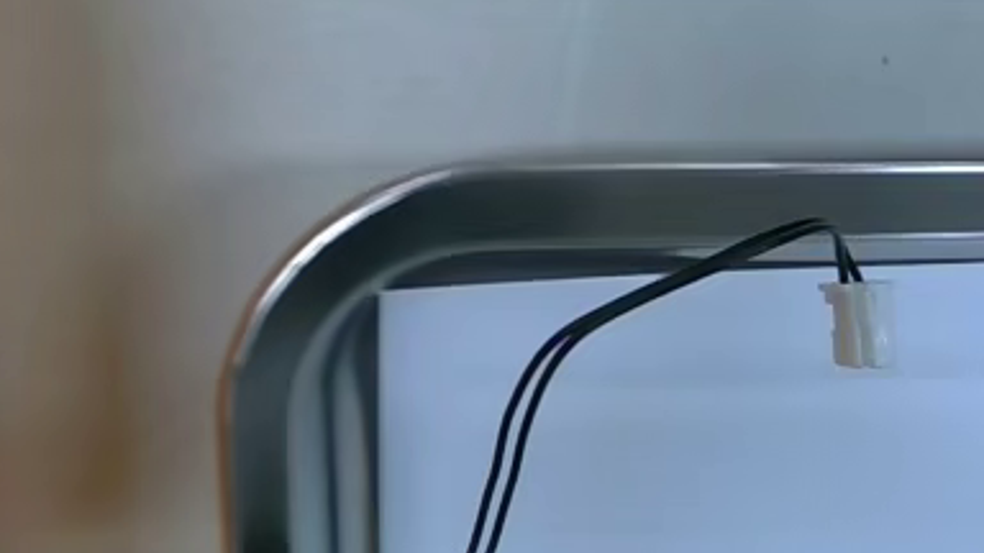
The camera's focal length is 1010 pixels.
The true width of the white plug is 1 centimetre.
Along the camera's viewing axis, the white plug is 17 centimetres out.
